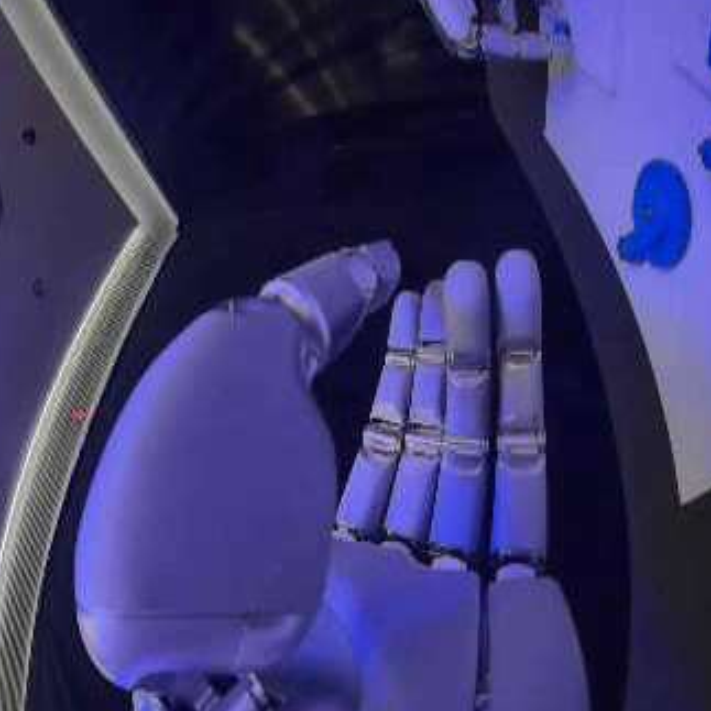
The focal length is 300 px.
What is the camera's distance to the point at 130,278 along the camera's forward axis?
1.14 m

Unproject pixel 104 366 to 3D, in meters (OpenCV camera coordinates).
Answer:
(-1.070, 0.032, 0.993)

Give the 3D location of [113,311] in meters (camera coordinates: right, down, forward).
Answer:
(-1.083, -0.169, 1.060)

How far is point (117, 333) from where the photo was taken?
1.06 metres

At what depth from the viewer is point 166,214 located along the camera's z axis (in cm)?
128.8

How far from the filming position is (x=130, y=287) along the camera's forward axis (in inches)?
44.86

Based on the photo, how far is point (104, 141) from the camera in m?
0.94

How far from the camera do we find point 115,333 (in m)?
1.05

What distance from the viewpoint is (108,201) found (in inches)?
40.78

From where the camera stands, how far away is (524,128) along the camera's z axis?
1.049 feet

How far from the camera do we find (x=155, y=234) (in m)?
1.26
